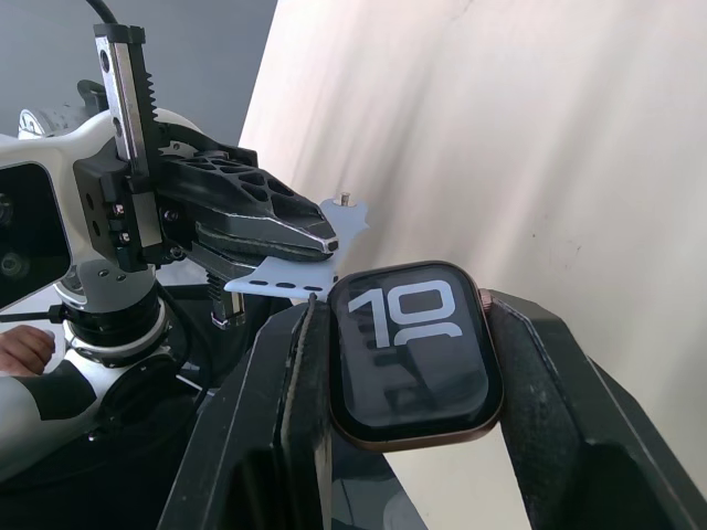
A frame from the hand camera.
At which pixel can you see a watch, and how far away, in mm?

412,351, 87 mm

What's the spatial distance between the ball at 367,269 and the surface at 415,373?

The camera can't see the ball from here.

